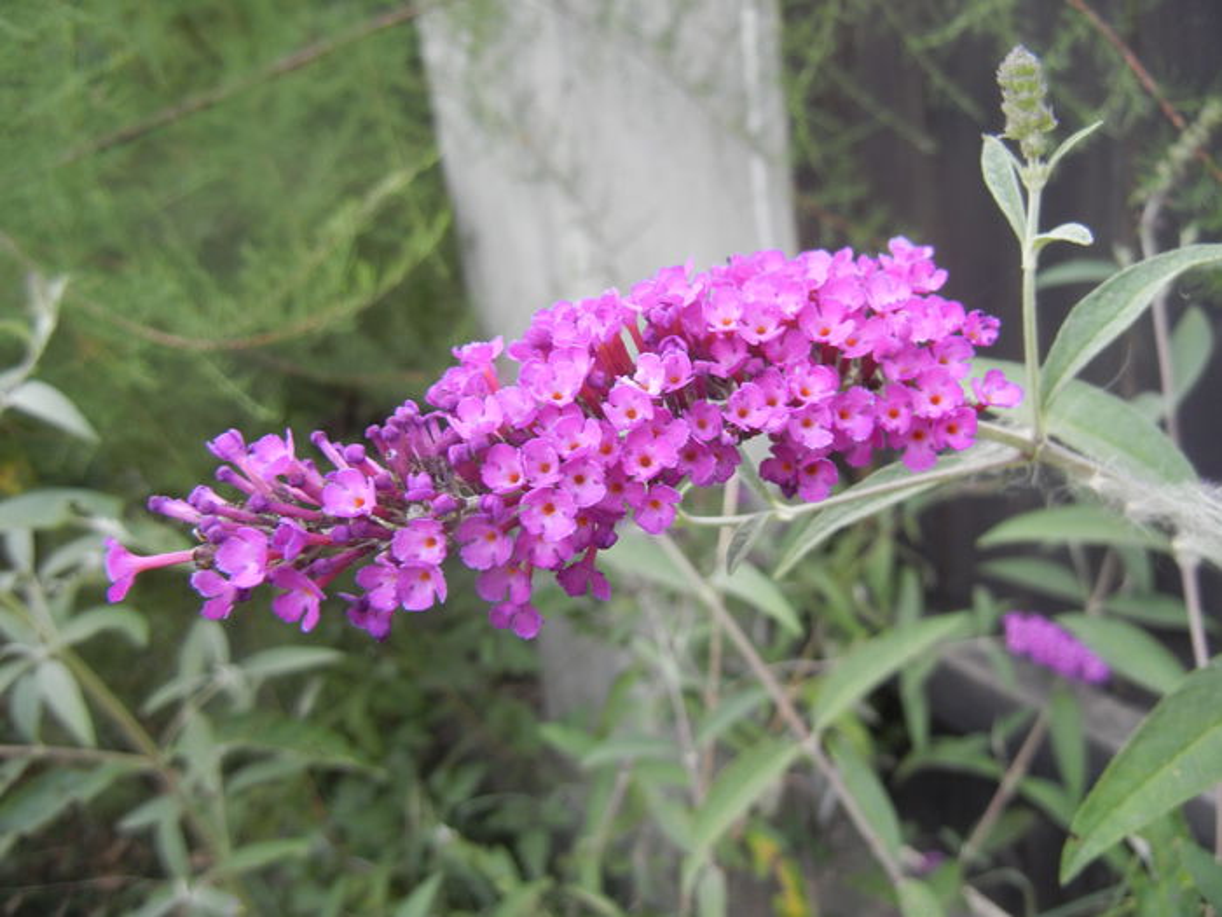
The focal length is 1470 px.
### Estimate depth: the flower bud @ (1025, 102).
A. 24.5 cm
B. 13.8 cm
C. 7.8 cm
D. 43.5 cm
A

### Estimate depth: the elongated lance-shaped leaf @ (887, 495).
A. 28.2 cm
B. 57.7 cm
A

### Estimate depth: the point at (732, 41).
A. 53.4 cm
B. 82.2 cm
A

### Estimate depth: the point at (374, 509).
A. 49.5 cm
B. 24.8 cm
B

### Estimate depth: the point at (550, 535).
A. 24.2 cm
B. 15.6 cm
A

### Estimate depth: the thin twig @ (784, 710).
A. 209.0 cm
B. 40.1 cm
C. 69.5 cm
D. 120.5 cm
B

